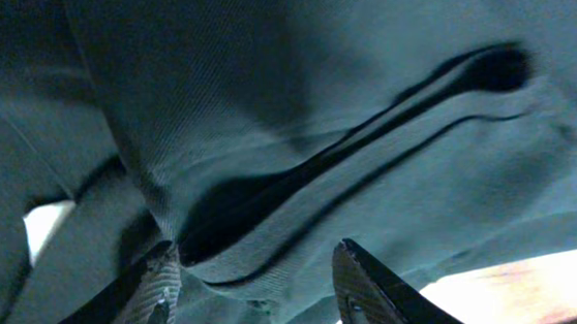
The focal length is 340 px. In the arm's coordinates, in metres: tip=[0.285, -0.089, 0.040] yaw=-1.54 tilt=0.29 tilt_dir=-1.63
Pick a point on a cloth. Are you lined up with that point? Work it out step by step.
Cloth: at (329, 97)
Where the gripper would land: (223, 174)
Error right in the picture ≈ 0.044 m
Error up in the picture ≈ 0.028 m
Picture right, in the arm's axes = (cos(yaw), sin(yaw)) = (cos(-1.54), sin(-1.54)) = (0.031, -1.000)
Picture up, in the arm's axes = (-sin(yaw), cos(yaw)) = (1.000, 0.031)
Move = error right · picture right + error up · picture up = 0.044 · (0.031, -1.000) + 0.028 · (1.000, 0.031) = (0.029, -0.043) m
Target = tip + move = (0.285, -0.089) + (0.029, -0.043) = (0.314, -0.132) m
Distance to move = √(0.029² + (-0.043)²) = 0.052 m
Lined up (within 0.02 m)? 0.052 ≥ 0.02, so no
